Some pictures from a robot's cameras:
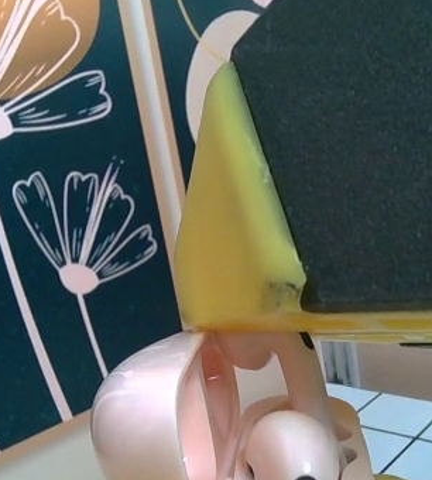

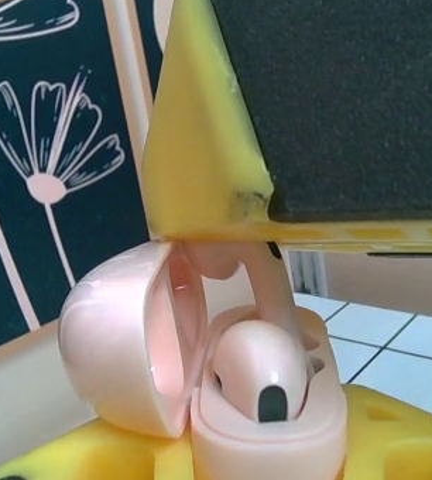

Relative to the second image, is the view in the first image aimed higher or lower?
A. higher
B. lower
A.
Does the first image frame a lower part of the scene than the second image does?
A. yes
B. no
B.
